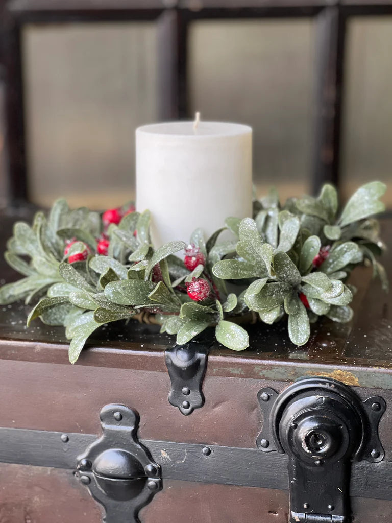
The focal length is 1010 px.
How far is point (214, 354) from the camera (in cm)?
56.3
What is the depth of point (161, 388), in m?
0.580
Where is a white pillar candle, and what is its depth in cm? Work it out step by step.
Pixel: (192, 176)
Opposite edges: (151, 214), (247, 126)
Size in pixels = sqrt((247 - 151)^2 + (214 - 126)^2) = 130 px
Real size ≈ 7.9 cm
Distance from the camera = focal length * real size / size in pixels = 1010 * 7.9 / 130 = 61.4 cm
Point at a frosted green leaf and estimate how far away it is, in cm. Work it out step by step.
Pixel: (81, 333)
Opposite edges: (69, 361), (91, 310)
Size in pixels = sqrt((91 - 69)^2 + (361 - 310)^2) = 56 px
Real size ≈ 3.1 cm
Distance from the camera = focal length * real size / size in pixels = 1010 * 3.1 / 56 = 55.9 cm
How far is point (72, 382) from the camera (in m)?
0.591
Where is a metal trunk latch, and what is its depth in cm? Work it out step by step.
Pixel: (187, 375)
Opposite edges: (186, 415), (188, 343)
Size in pixels = sqrt((188 - 186)^2 + (415 - 343)^2) = 72 px
Real size ≈ 4.1 cm
Distance from the camera = focal length * real size / size in pixels = 1010 * 4.1 / 72 = 57.5 cm
